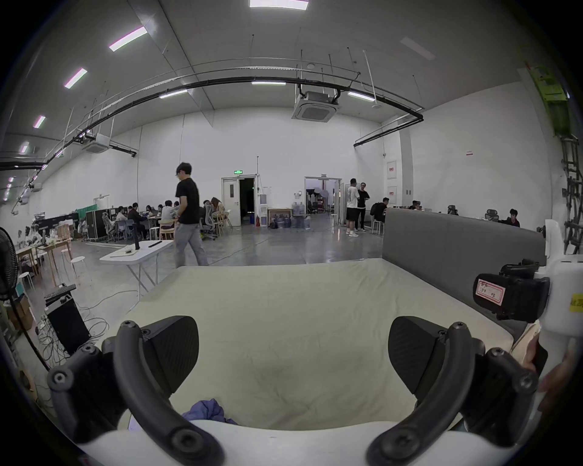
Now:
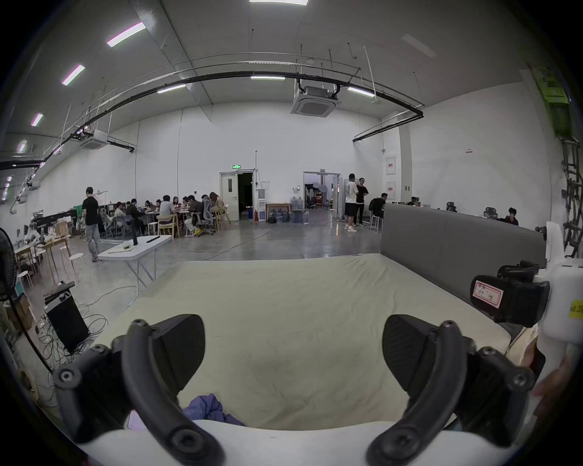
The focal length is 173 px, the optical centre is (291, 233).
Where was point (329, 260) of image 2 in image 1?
[331, 265]
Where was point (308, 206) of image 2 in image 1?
[310, 211]
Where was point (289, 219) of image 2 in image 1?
[291, 224]
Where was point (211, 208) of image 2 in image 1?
[212, 213]
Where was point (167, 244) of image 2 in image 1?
[168, 249]
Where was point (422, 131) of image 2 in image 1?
[423, 134]
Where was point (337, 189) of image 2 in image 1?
[338, 194]
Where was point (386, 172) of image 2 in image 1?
[388, 177]
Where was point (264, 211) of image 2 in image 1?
[265, 216]
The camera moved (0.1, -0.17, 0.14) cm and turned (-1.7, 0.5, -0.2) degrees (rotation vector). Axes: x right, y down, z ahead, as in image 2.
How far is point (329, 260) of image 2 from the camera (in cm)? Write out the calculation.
In image 1: (331, 265)
Lens distortion: small
Corrected for the turn = (331, 265) rotated by (1.7, -0.5, 0.2) degrees = (329, 260)
Parallax in x = 329 - 329 = 0 px, too small to triangulate
Depth by eye ≈ 147.1 cm
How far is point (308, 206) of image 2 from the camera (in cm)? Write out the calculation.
In image 1: (310, 211)
Lens distortion: small
Corrected for the turn = (310, 211) rotated by (1.7, -0.5, 0.2) degrees = (309, 206)
Parallax in x = 309 - 308 = 1 px, too small to triangulate
Depth by eye ≈ 824.3 cm
